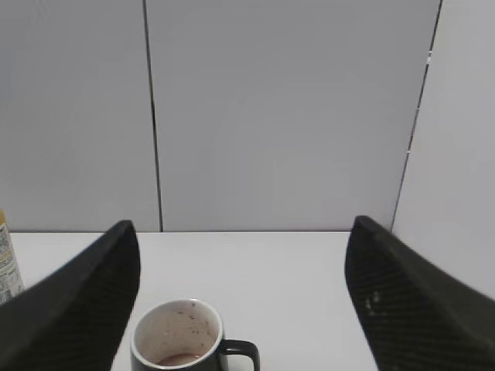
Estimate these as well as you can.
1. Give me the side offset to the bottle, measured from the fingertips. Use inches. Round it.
11 inches to the left.
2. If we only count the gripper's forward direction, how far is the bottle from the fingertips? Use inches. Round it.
10 inches.
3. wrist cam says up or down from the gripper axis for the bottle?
Down.
